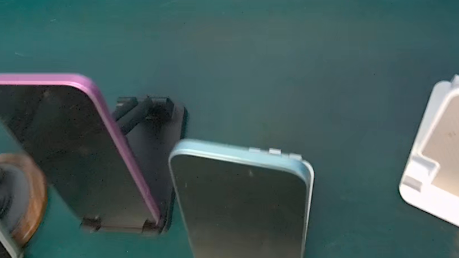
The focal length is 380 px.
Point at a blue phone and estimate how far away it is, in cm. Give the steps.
Position in the image: (246, 218)
Opposite edges: (184, 224), (306, 240)
Apparent size = sqrt((306 - 184)^2 + (240 - 224)^2) = 123 px
Actual size: about 6.8 cm
Depth = focal length * actual size / apparent size = 380 * 6.8 / 123 = 21.0 cm
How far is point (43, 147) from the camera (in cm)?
24.5
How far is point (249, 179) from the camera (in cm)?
17.6
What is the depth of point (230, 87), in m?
0.375
